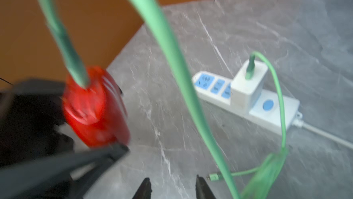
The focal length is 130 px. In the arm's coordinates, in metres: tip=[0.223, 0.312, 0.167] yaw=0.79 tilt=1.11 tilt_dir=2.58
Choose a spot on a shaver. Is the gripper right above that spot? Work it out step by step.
Shaver: pixel (96, 111)
Spot straight below the gripper: (212, 198)
Gap right in the picture ≈ -0.030 m
Gap up in the picture ≈ 0.031 m
Picture right, in the arm's axes = (cos(yaw), sin(yaw)) = (cos(0.79), sin(0.79)) = (0.704, 0.710)
Picture up, in the arm's axes = (-sin(yaw), cos(yaw)) = (-0.710, 0.704)
Move = gap right × picture right + gap up × picture up = -0.030 × (0.704, 0.710) + 0.031 × (-0.710, 0.704) = (-0.043, 0.001) m
Target = tip + move = (0.223, 0.312) + (-0.043, 0.001) = (0.180, 0.313) m
Length of the move = √((-0.043)² + 0.001²) = 0.043 m
Lined up (within 0.02 m)? 0.043 ≥ 0.02, so no
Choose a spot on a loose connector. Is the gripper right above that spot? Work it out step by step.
Loose connector: pixel (214, 176)
Spot straight below the gripper: (212, 198)
Gap right in the picture ≈ 0.007 m
Gap up in the picture ≈ 0.027 m
Picture right, in the arm's axes = (cos(yaw), sin(yaw)) = (cos(0.79), sin(0.79)) = (0.704, 0.710)
Picture up, in the arm's axes = (-sin(yaw), cos(yaw)) = (-0.710, 0.704)
Move = gap right × picture right + gap up × picture up = 0.007 × (0.704, 0.710) + 0.027 × (-0.710, 0.704) = (-0.014, 0.024) m
Target = tip + move = (0.223, 0.312) + (-0.014, 0.024) = (0.209, 0.336) m
Length of the move = √((-0.014)² + 0.024²) = 0.028 m
Lined up (within 0.02 m)? 0.028 ≥ 0.02, so no
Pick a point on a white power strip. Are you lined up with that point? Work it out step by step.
White power strip: pixel (214, 87)
Spot straight below the gripper: (212, 198)
Gap right in the picture ≈ 0.035 m
Gap up in the picture ≈ 0.176 m
Picture right, in the arm's axes = (cos(yaw), sin(yaw)) = (cos(0.79), sin(0.79)) = (0.704, 0.710)
Picture up, in the arm's axes = (-sin(yaw), cos(yaw)) = (-0.710, 0.704)
Move = gap right × picture right + gap up × picture up = 0.035 × (0.704, 0.710) + 0.176 × (-0.710, 0.704) = (-0.100, 0.149) m
Target = tip + move = (0.223, 0.312) + (-0.100, 0.149) = (0.123, 0.461) m
Length of the move = √((-0.100)² + 0.149²) = 0.179 m
Lined up (within 0.02 m)? 0.179 ≥ 0.02, so no
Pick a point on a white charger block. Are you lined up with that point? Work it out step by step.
White charger block: pixel (248, 84)
Spot straight below the gripper: (212, 198)
Gap right in the picture ≈ 0.081 m
Gap up in the picture ≈ 0.118 m
Picture right, in the arm's axes = (cos(yaw), sin(yaw)) = (cos(0.79), sin(0.79)) = (0.704, 0.710)
Picture up, in the arm's axes = (-sin(yaw), cos(yaw)) = (-0.710, 0.704)
Move = gap right × picture right + gap up × picture up = 0.081 × (0.704, 0.710) + 0.118 × (-0.710, 0.704) = (-0.027, 0.141) m
Target = tip + move = (0.223, 0.312) + (-0.027, 0.141) = (0.196, 0.453) m
Length of the move = √((-0.027)² + 0.141²) = 0.144 m
Lined up (within 0.02 m)? 0.144 ≥ 0.02, so no
